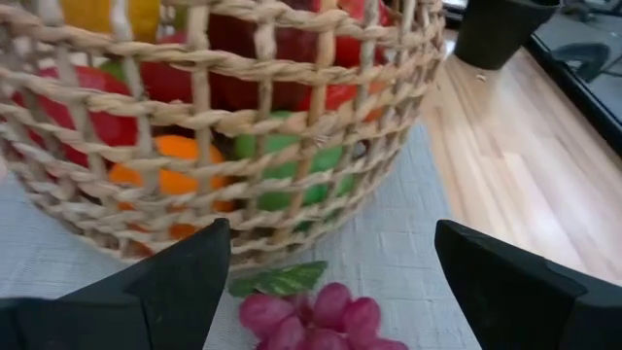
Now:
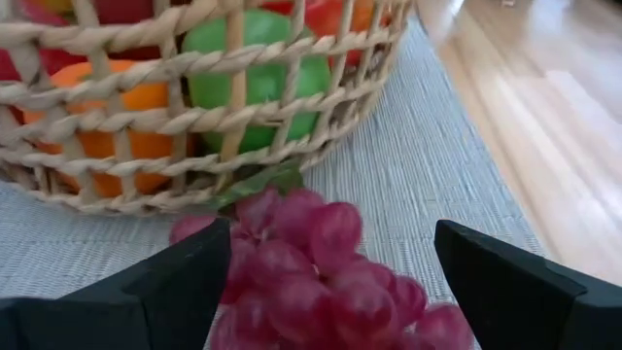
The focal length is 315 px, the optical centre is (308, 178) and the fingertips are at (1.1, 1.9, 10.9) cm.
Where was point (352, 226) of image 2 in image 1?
[376, 316]
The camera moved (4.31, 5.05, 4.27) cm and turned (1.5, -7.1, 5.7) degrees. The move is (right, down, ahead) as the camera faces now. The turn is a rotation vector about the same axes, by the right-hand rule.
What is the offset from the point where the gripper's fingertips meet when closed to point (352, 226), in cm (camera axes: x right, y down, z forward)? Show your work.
In image 1: (376, 316)
Lens distortion: small
With the camera's turn undone = (376, 316) rotated by (-1.5, 7.1, -5.7) degrees = (434, 322)
Disparity in y = 322 − 226 = 96 px
Pixels from centre = 322 − 178 = 144 px
Depth = (focal length × move down − pixels from centre × move ahead) / disparity = (315 × 5.05 − 144 × 4.27) / 96 = (1590.75 − 614.88) / 96 = 975.87 / 96 = 10.2 cm
Right of the camera = (x − centre x) × depth / focal length = (352 − 308) × 10.2 / 315 = 1.4 cm
Down from the camera = (y − centre y) × depth / focal length = (226 − 178) × 10.2 / 315 = 1.6 cm
Offset = (right, down, depth) − fingertips = (1.4, 1.6, 10.2) − (1.1, 1.9, 10.9) = (0.3, -0.3, -0.7) cm
If I closed now, would that point be between the fingertips? yes
